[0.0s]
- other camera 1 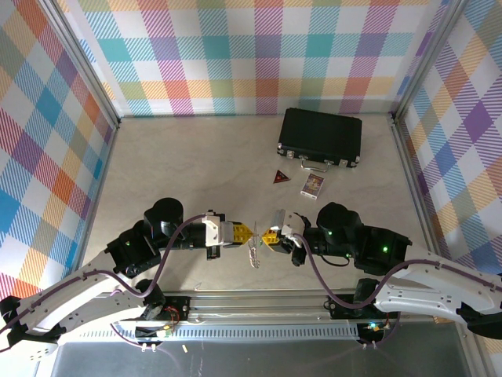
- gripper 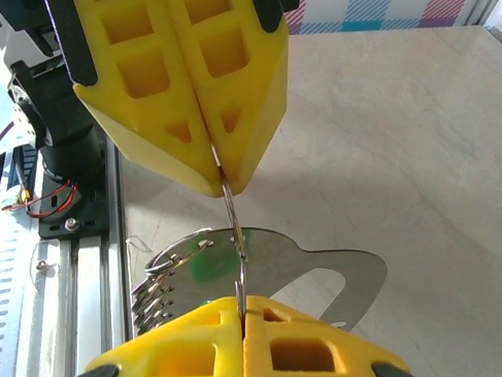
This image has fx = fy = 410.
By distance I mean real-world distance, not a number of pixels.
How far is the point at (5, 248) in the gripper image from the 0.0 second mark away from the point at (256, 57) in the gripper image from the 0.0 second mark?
40.8 cm.
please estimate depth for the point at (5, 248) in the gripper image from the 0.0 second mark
40.1 cm.
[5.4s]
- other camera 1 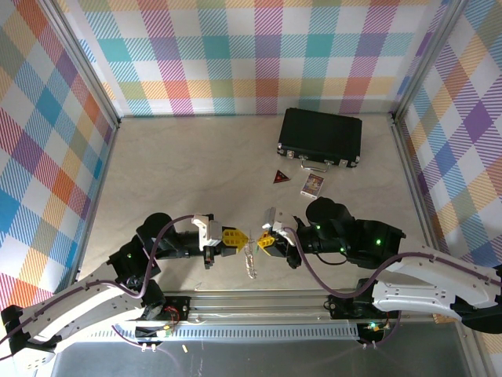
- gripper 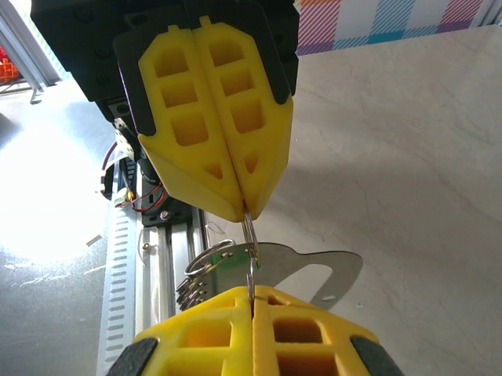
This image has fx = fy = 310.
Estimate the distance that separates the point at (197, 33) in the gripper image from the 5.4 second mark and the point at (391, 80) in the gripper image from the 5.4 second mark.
59.6 cm.
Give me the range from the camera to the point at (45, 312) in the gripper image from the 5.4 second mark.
36.9 cm.
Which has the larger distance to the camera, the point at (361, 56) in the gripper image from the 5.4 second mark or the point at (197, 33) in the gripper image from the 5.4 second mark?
The point at (361, 56) in the gripper image from the 5.4 second mark.
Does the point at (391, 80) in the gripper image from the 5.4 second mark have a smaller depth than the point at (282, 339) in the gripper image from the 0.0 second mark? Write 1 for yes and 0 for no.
0
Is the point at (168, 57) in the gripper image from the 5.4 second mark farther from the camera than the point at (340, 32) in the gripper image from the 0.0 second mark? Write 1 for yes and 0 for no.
0
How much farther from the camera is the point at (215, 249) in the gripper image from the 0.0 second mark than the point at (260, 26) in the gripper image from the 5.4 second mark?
2.2 cm.
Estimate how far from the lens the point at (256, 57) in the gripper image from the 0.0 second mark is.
9.1 cm.
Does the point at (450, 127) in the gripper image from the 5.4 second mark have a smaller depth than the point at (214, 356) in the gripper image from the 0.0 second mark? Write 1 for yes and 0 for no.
0
